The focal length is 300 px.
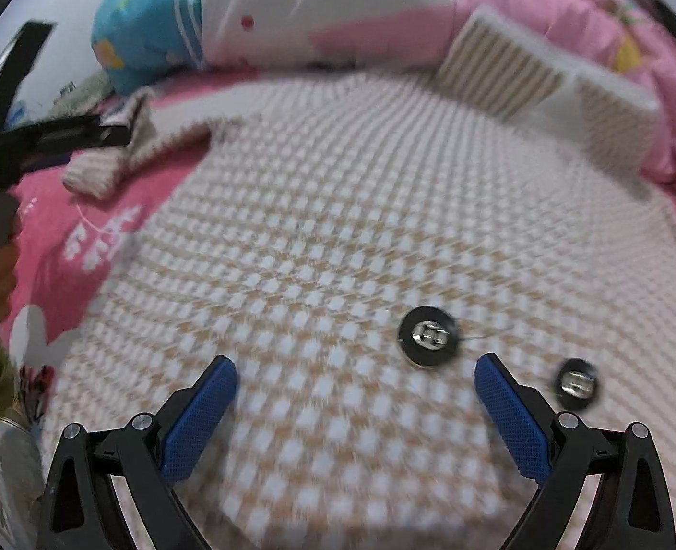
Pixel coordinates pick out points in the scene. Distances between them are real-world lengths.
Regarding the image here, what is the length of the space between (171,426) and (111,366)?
84 mm

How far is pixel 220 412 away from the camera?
0.310 feet

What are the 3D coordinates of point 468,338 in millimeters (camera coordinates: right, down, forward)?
(54, 26, 112)

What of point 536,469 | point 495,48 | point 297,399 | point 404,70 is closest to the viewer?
point 536,469

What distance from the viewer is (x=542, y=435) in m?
0.06

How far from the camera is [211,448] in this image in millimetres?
94

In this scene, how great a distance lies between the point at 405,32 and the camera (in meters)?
0.19

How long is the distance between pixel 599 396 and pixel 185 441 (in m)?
0.16

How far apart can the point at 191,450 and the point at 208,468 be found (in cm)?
2.8

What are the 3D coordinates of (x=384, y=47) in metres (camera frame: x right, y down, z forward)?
(0.039, -0.212, 0.212)

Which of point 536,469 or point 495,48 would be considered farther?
point 495,48

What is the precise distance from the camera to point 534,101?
0.19 metres

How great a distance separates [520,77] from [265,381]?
295 millimetres

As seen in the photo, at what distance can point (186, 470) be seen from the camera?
6.6 cm

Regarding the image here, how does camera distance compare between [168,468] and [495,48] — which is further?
[495,48]

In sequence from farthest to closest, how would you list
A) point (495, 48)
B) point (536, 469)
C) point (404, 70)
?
point (404, 70) > point (495, 48) > point (536, 469)

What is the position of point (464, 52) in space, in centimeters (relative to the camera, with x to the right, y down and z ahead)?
(10.5, -19.6, 18.5)

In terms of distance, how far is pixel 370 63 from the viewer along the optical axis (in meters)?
0.24

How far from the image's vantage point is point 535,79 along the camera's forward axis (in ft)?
0.57

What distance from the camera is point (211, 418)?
3.45 inches

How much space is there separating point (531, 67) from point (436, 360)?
25.5cm

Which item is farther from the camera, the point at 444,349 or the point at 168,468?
the point at 444,349

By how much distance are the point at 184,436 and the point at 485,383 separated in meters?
0.10
